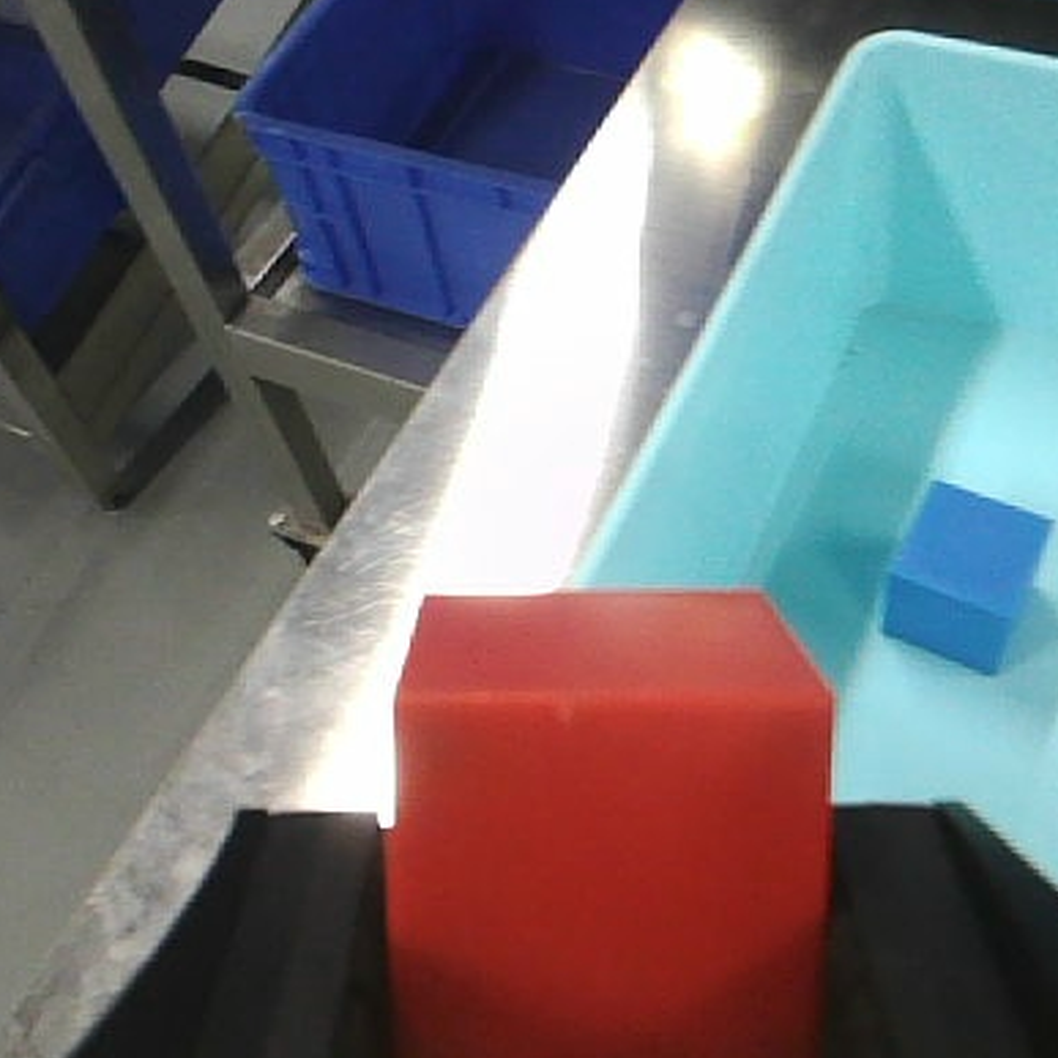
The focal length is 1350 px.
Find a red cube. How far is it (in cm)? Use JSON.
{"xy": [611, 837], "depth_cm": 10.2}
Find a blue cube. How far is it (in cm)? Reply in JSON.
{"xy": [971, 575], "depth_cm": 35.8}
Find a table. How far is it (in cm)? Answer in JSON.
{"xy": [354, 662], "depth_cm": 39.1}
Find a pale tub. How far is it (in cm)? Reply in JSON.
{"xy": [802, 332], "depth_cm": 39.9}
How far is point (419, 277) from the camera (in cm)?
96.4
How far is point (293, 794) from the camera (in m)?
0.368
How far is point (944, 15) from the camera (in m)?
0.541
